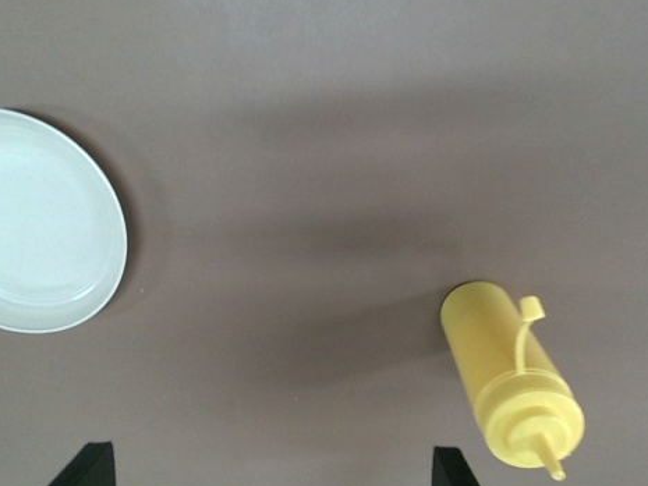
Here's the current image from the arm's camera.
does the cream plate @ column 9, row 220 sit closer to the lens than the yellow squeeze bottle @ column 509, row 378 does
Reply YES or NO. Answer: NO
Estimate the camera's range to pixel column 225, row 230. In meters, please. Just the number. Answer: 0.468
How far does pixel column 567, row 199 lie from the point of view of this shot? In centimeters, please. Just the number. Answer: 45.4
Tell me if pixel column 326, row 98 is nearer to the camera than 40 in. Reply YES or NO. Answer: YES
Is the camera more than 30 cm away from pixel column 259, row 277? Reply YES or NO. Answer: YES
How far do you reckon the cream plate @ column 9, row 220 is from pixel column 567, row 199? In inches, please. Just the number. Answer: 18.9
